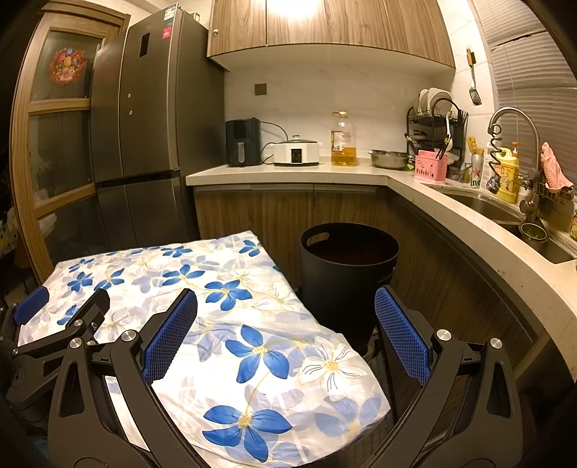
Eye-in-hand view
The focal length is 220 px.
Checking: how far is the spot at (x=106, y=223) from my camera right now? [cm] Roughly is fine. 108 cm
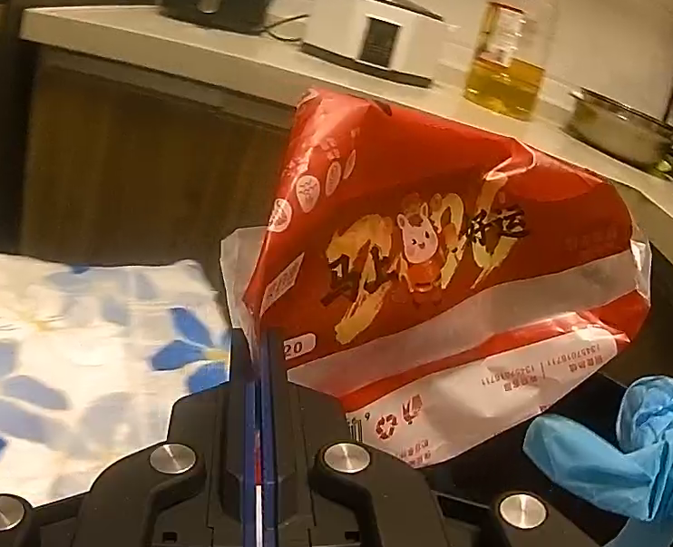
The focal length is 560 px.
Checking: how far is the spot at (x=188, y=417) from my camera right now? [cm] Roughly is fine. 9 cm
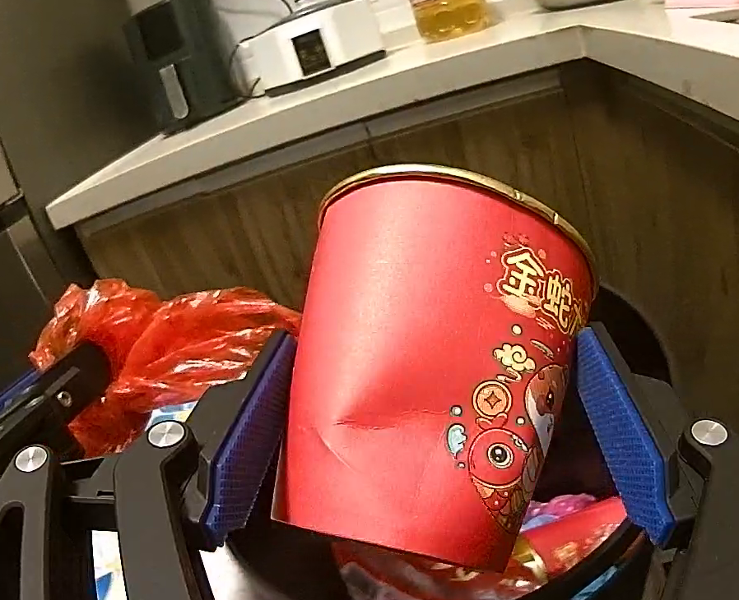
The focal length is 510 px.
Checking: how far is the spot at (x=374, y=454) from my camera right now? [cm] Roughly is fine. 9 cm
